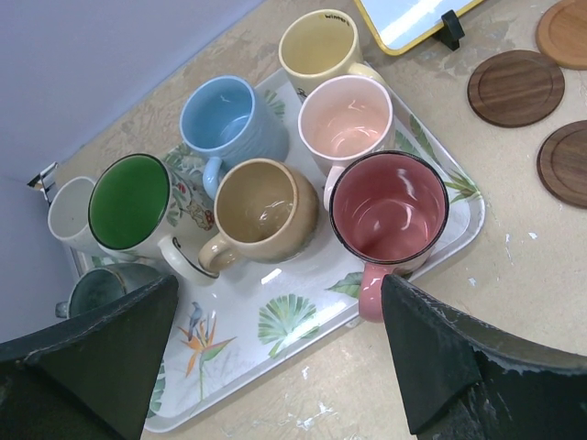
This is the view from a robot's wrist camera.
How far is the dark ringed wooden coaster at <516, 87> from where the fingertips are in mm? A rough figure will do. -> about 367 mm
Determine how far the end effector tips are from the leaf-patterned tray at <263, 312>. Report lengths in mm. A rough figure will do. -> about 261 mm
